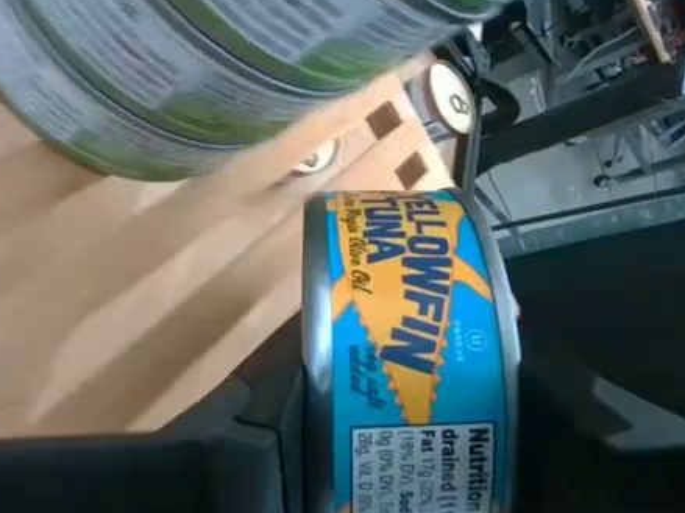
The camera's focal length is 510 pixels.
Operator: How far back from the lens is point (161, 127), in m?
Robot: 0.106 m
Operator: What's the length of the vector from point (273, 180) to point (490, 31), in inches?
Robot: 83.5 in
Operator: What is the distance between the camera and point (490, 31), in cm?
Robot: 199.7 cm
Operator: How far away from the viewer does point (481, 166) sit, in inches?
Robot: 81.4 in
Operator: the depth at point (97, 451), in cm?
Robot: 3.5 cm
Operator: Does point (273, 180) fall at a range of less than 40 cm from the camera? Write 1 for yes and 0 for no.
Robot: 1
